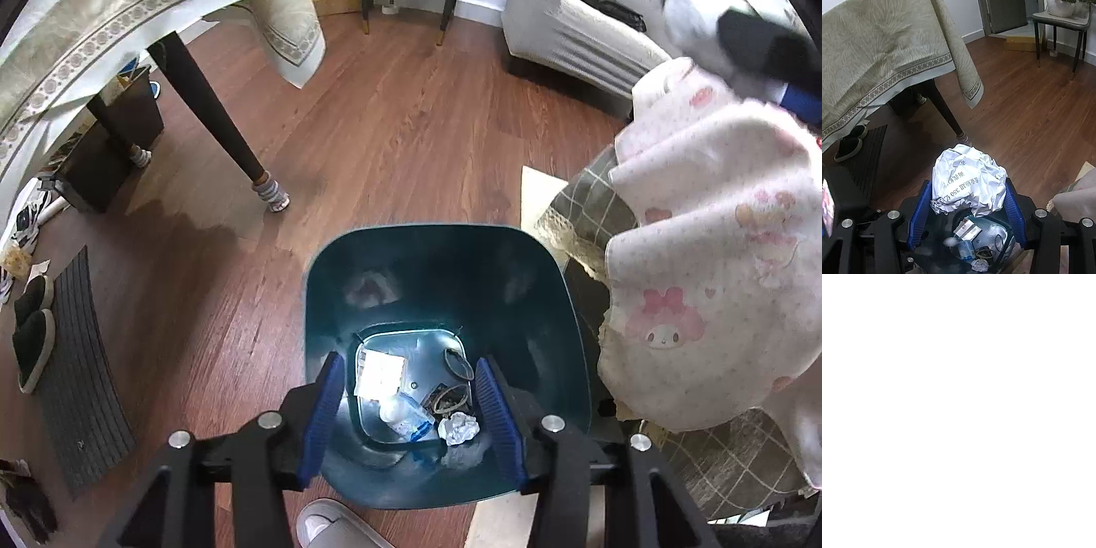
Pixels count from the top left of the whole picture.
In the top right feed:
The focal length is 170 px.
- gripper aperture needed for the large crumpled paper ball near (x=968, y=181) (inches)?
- 1.9 inches
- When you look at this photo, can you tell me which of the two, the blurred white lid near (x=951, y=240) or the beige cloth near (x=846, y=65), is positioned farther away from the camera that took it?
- the blurred white lid
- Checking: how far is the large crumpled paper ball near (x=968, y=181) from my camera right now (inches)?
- 3.8 inches
